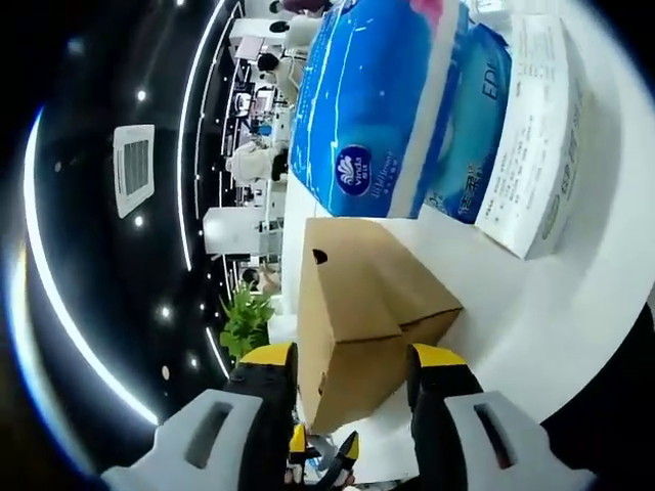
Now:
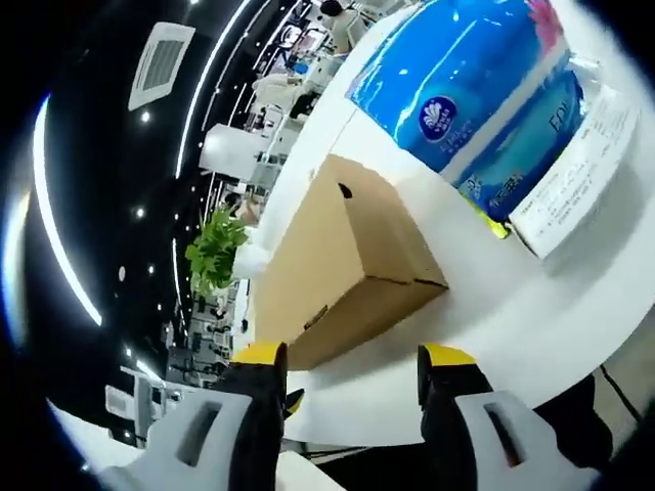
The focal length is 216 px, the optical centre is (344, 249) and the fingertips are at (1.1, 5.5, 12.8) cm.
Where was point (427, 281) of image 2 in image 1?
[432, 315]
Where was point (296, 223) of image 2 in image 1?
[301, 289]
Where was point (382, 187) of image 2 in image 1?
[366, 231]
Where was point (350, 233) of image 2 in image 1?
[323, 300]
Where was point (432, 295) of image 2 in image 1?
[449, 319]
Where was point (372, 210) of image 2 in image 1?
[352, 263]
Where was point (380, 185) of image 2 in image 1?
[363, 230]
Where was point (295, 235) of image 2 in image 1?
[303, 301]
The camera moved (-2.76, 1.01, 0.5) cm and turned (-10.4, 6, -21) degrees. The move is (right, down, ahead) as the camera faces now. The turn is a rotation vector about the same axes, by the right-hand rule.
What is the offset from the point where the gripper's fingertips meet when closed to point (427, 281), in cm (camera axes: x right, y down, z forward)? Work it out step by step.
Same point in image 1: (432, 315)
Lens distortion: small
With the camera's turn undone = (432, 315) rotated by (10.4, -6, 21) degrees = (384, 294)
Shift in x = 384 − 427 = -43 px
Pixels from centre = 384 − 344 = 40 px
Depth = (focal length × move right − pixels from centre × move ahead) / shift = (216 × (-2.76) − 40 × 0.5) / (-43) = (-596.16 − 20) / (-43) = -616.16 / (-43) = 14.3 cm
Right of the camera ≈ 5.8 cm
Down from the camera ≈ 2.3 cm
From the fingertips = (right, down, depth) − fingertips = (5.8, 2.3, 14.3) − (1.1, 5.5, 12.8) = (4.7, -3.2, 1.5) cm
Is that point where the fingertips would close? no
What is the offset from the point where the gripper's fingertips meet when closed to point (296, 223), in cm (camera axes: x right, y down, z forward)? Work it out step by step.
Same point in image 1: (301, 289)
Lens distortion: small
With the camera's turn undone = (301, 289) rotated by (10.4, -6, 21) degrees = (273, 228)
Shift in x = 273 − 296 = -23 px
Pixels from centre = 273 − 344 = -71 px
Depth = (focal length × move right − pixels from centre × move ahead) / shift = (216 × (-2.76) − (-71) × 0.5) / (-23) = (-596.16 − (-35.5)) / (-23) = -560.66 / (-23) = 24.4 cm
Right of the camera ≈ -5.6 cm
Down from the camera ≈ -3.0 cm
From the fingertips = (right, down, depth) − fingertips = (-5.6, -3.0, 24.4) − (1.1, 5.5, 12.8) = (-6.7, -8.5, 11.6) cm
Is that point where the fingertips would close? no
